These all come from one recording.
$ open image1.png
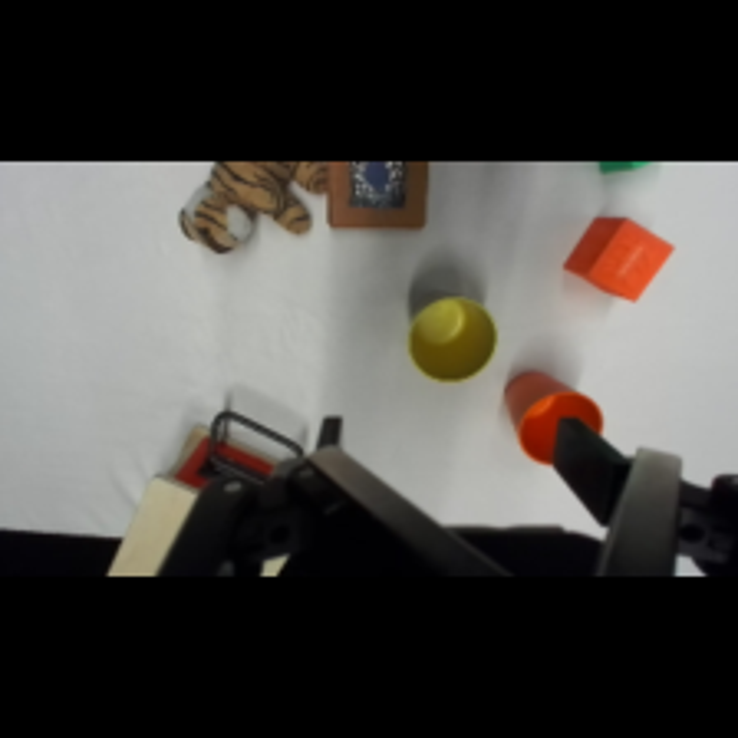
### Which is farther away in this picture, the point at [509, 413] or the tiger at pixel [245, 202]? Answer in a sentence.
The point at [509, 413] sits farther back.

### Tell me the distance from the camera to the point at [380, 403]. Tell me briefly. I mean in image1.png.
Around 46.3 cm.

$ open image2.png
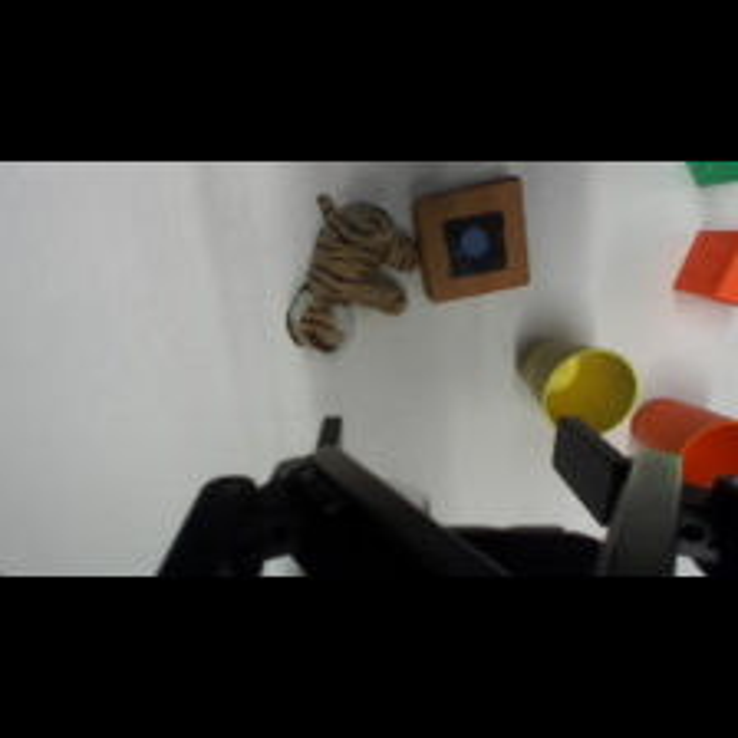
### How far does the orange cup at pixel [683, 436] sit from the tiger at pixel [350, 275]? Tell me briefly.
About 33.0 cm, straight-line.

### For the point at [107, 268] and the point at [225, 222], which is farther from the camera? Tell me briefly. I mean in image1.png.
Probably the point at [107, 268].

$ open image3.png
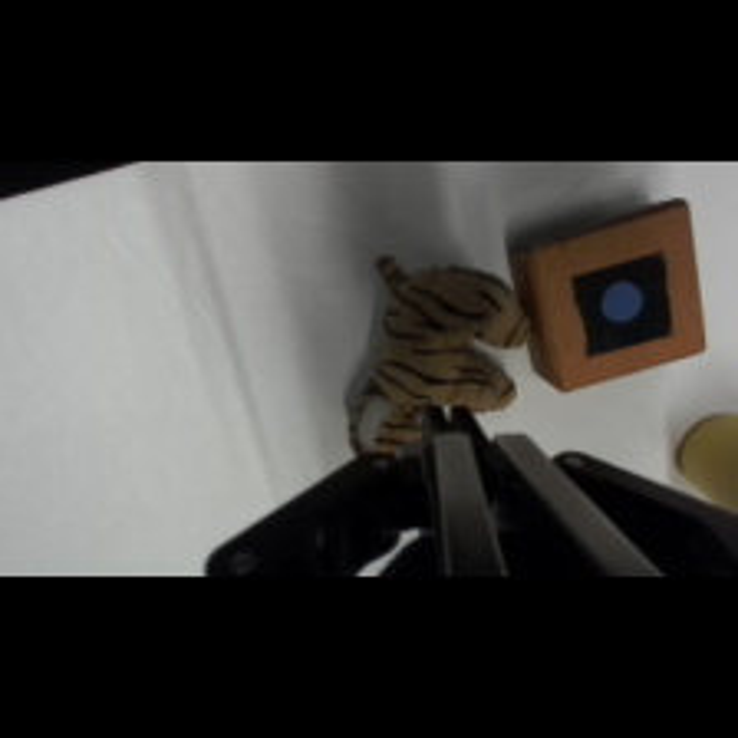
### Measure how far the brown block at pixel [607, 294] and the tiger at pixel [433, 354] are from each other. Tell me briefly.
Looks like 10.7 cm.

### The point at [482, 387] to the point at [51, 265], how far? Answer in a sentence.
My estimate is 28.9 cm.

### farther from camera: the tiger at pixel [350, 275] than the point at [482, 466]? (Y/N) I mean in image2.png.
N.

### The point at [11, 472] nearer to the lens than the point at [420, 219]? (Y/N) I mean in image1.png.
N.

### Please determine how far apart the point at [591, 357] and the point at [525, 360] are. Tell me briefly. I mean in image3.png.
Looks like 4.5 cm.

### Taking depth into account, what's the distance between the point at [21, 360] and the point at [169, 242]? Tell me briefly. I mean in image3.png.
About 13.8 cm.

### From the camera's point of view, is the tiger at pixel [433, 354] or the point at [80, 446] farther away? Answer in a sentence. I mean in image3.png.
The point at [80, 446] sits farther back.

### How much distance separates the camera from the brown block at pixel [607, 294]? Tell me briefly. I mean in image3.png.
Somewhere near 22.7 cm.

